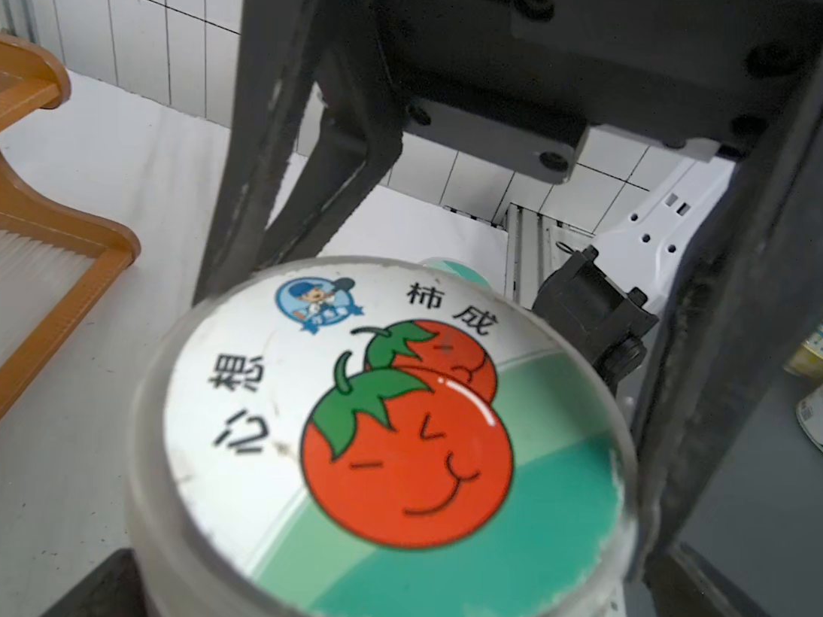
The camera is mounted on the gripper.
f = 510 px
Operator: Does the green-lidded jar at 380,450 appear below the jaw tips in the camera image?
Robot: No.
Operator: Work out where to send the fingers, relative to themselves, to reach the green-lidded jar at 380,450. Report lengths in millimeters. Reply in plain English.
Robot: 1 mm to the left, 33 mm up and 6 mm back to reach the green-lidded jar at 380,450.
